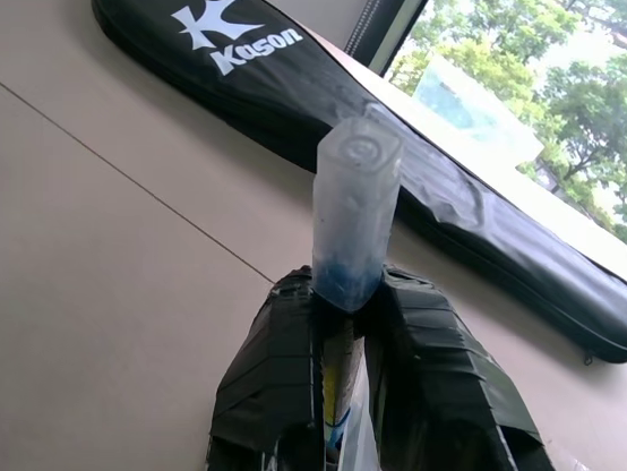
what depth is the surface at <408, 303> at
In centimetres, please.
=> Approximately 7.5 cm.
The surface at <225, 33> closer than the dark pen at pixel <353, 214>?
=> No
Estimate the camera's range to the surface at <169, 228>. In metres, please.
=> Its depth is about 0.323 m.
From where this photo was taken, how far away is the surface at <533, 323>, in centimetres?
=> Somewhere near 40.4 cm.
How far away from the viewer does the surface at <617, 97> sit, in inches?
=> Its depth is about 45.9 in.
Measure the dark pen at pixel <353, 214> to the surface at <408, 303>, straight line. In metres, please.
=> roughly 0.018 m
